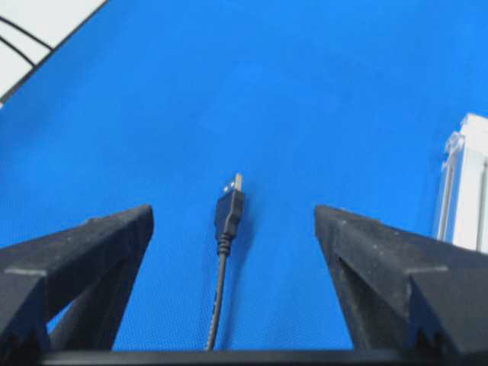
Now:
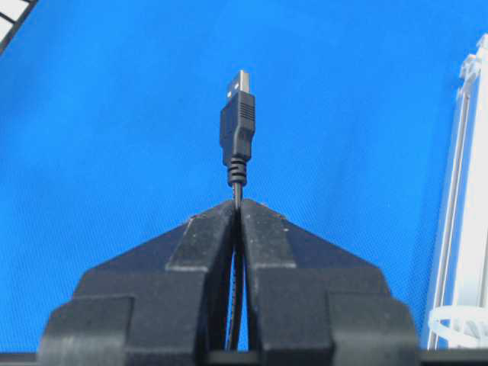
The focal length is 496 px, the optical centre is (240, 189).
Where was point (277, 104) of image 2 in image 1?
[273, 160]
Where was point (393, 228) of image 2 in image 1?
hidden
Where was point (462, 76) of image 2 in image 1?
[447, 152]
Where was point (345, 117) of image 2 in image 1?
[337, 177]
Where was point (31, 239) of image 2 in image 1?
hidden
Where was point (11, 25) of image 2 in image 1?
[31, 68]
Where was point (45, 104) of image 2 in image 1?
[52, 138]
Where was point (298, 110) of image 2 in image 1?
[293, 166]
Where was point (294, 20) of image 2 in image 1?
[294, 89]
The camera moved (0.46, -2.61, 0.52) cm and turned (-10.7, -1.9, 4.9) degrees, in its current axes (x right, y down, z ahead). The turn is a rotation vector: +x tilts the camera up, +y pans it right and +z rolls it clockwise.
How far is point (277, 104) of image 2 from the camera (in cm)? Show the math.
Match in image 1: (273, 160)
Lens distortion: small
Corrected for the turn = (273, 160) rotated by (10.7, 1.9, -4.9) degrees = (284, 61)
Parallax in y = 61 - 104 = -43 px
Pixels from centre = 61 - 189 = -128 px
Depth = (focal length * move down - pixels from centre * move ahead) / parallax = (496 * (-2.61) - (-128) * 0.52) / (-43) = (-1294.56 - (-66.56)) / (-43) = -1228 / (-43) = 28.6 cm
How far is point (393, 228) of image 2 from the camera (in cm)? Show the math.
Match in image 1: hidden, so can't triangulate
Depth by eye: about 25.2 cm
